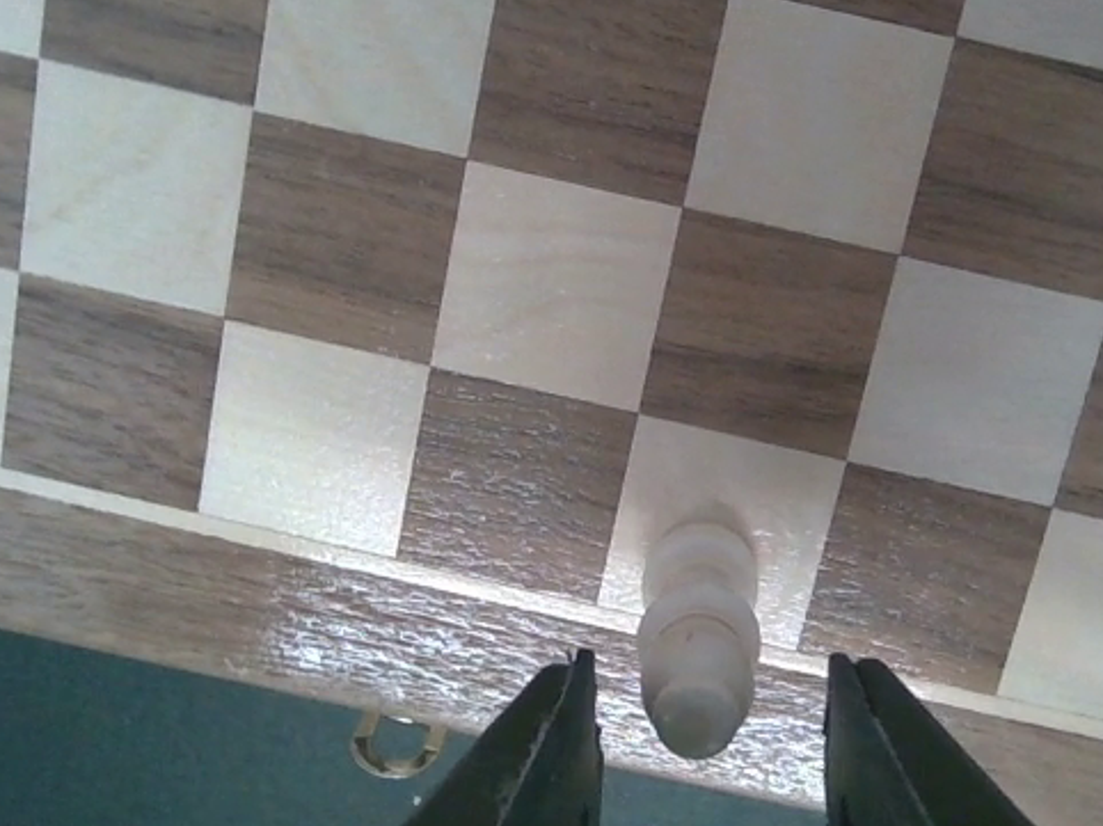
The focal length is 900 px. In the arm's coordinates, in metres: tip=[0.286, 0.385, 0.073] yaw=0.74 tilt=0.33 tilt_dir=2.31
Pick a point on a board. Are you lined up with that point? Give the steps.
Board: at (834, 145)
Where the gripper would land: (712, 707)
Error right in the image ~ 0.018 m
Error up in the image ~ 0.064 m
Image right, in the arm's axes = (cos(yaw), sin(yaw)) = (cos(0.74), sin(0.74)) = (0.738, 0.674)
Image up, in the arm's axes = (-sin(yaw), cos(yaw)) = (-0.674, 0.738)
Move = error right * image right + error up * image up = 0.018 * (0.738, 0.674) + 0.064 * (-0.674, 0.738) = (-0.030, 0.059) m
Goal = tip + move = (0.286, 0.385) + (-0.030, 0.059) = (0.256, 0.444) m
Length of the move = sqrt((-0.030)**2 + 0.059**2) = 0.066 m
Lined up (within 0.02 m)? 0.066 >= 0.02, so no
